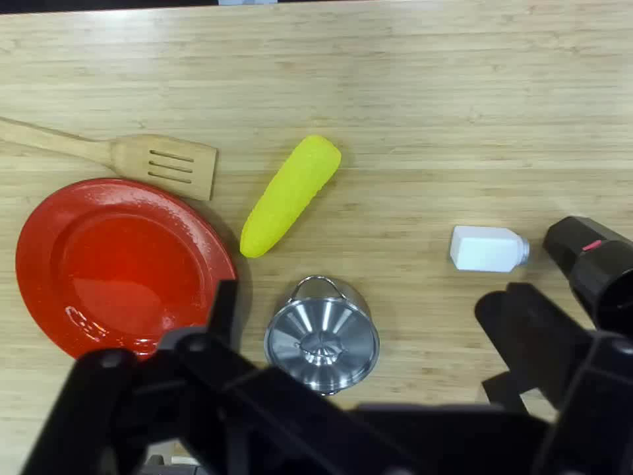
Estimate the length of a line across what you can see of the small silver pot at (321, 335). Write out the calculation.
True size ≈ 11.9 cm
Edge pixels: (281, 307), (374, 364)
Apparent size = sqrt((374 - 281)^2 + (364 - 307)^2) = 109 px
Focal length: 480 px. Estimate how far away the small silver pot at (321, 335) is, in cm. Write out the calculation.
Depth = focal length * true size / apparent size = 480 * 11.9 / 109 = 52.4 cm
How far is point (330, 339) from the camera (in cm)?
50.4
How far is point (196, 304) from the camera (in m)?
0.564
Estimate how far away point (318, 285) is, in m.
0.516
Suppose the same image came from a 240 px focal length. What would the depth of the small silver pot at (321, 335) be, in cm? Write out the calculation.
Depth = focal length * true size / apparent size = 240 * 11.9 / 109 = 26.2 cm
